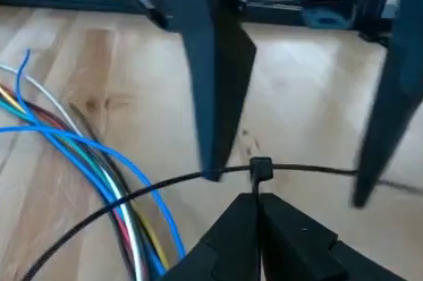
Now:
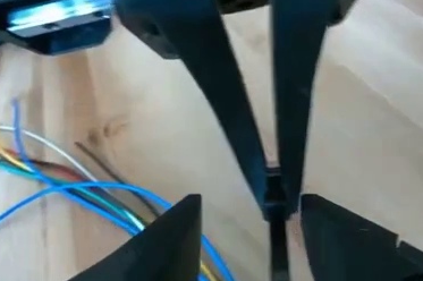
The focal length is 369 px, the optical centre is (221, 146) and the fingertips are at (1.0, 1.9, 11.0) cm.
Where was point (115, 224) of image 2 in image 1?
[85, 179]
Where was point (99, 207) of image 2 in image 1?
[76, 159]
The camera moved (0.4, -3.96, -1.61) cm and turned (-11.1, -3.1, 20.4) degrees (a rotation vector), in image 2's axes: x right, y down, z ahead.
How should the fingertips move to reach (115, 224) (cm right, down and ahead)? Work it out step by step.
Match in image 1: (85, 179)
Lens distortion: small
Corrected for the turn = (85, 179) rotated by (11.1, 3.1, -20.4) degrees = (115, 150)
Shift in y = 150 - 224 = -74 px
Pixels from centre = 150 - 146 = 4 px
Depth = (focal length · move down - pixels from centre · move ahead) / shift = (369 · (-3.96) - 4 · (-1.61)) / (-74) = (-1461.24 - (-6.44)) / (-74) = -1454.8 / (-74) = 19.7 cm
Right of the camera = (x - centre x) · depth / focal length = (115 - 221) · 19.7 / 369 = -5.7 cm
Down from the camera = (y - centre y) · depth / focal length = (224 - 146) · 19.7 / 369 = 4.2 cm
From the fingertips = (right, down, depth) - fingertips = (-5.7, 4.2, 19.7) - (1.0, 1.9, 11.0) = (-6.7, 2.3, 8.7) cm
Between the fingers? no
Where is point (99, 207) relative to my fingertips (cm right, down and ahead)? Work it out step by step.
Match in image 1: (76, 159)
Lens distortion: small
Corrected for the turn = (76, 159) rotated by (11.1, 3.1, -20.4) degrees = (99, 135)
Shift in y = 135 - 207 = -72 px
Pixels from centre = 135 - 146 = -11 px
Depth = (focal length · move down - pixels from centre · move ahead) / shift = (369 · (-3.96) - (-11) · (-1.61)) / (-72) = (-1461.24 - 17.71) / (-72) = -1478.95 / (-72) = 20.5 cm
Right of the camera = (x - centre x) · depth / focal length = (99 - 221) · 20.5 / 369 = -6.8 cm
Down from the camera = (y - centre y) · depth / focal length = (207 - 146) · 20.5 / 369 = 3.4 cm
From the fingertips = (right, down, depth) - fingertips = (-6.8, 3.4, 20.5) - (1.0, 1.9, 11.0) = (-7.8, 1.5, 9.5) cm
Between the fingers? no
